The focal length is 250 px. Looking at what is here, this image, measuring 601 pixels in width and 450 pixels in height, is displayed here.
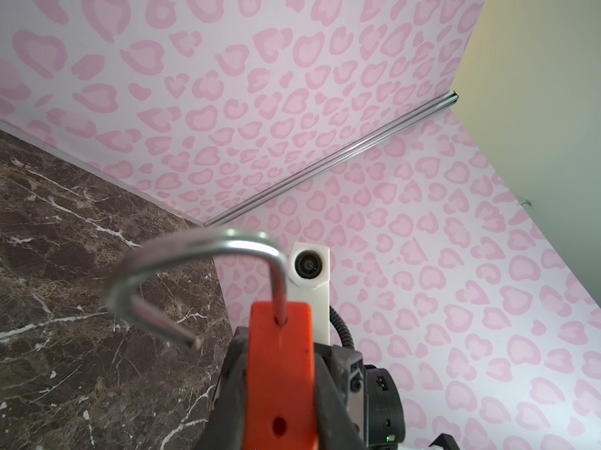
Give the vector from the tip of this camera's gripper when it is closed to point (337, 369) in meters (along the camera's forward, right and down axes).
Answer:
(0.060, 0.031, 0.030)

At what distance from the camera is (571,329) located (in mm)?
706

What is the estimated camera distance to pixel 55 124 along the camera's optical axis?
41.2 cm

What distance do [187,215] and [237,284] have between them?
11.19 inches

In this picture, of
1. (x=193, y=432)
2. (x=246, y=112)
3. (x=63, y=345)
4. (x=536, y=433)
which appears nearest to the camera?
(x=63, y=345)

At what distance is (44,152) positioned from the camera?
0.401 m

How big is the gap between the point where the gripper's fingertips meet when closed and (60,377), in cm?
39.0

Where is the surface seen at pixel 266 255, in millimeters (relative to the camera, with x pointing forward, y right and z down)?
(64, -9, 7)

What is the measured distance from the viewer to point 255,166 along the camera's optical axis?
781mm

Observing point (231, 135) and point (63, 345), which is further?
point (231, 135)

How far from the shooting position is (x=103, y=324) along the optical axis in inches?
15.11

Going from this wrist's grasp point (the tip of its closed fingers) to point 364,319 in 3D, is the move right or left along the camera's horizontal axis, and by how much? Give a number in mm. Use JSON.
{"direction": "right", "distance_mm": 201}

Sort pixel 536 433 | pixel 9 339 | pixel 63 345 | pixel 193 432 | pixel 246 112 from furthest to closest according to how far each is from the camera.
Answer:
pixel 536 433 → pixel 246 112 → pixel 193 432 → pixel 63 345 → pixel 9 339

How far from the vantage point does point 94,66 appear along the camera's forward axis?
1.227 feet

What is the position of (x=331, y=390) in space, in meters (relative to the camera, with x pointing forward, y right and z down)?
(0.075, 0.009, 0.045)

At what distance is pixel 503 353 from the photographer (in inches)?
28.32

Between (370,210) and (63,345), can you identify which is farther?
(370,210)

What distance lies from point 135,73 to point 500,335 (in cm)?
102.2

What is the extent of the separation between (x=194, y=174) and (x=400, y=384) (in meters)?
0.804

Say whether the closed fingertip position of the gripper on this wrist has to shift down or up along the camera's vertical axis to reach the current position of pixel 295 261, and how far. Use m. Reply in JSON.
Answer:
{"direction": "up", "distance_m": 0.022}

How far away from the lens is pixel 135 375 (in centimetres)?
40.3

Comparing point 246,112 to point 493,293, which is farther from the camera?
point 493,293

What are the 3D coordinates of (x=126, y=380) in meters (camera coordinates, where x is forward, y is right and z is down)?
(0.386, -0.284, 0.237)

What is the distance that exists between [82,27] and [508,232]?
3.436 ft

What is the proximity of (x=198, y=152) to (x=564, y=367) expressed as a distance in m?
1.043

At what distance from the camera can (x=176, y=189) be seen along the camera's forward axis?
0.706 metres
